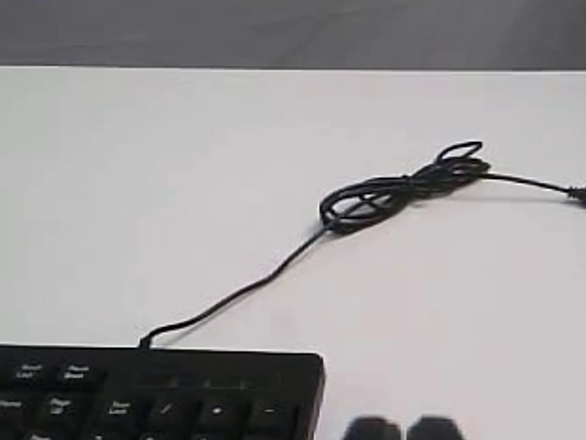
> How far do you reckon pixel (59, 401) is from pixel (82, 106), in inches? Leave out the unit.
13.9
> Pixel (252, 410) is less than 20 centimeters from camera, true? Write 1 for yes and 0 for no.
0
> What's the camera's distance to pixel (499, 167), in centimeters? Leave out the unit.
54.1
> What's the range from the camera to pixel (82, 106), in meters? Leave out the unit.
0.663
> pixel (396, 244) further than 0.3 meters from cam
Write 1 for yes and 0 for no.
1
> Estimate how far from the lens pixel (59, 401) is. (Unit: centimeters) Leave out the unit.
34.5
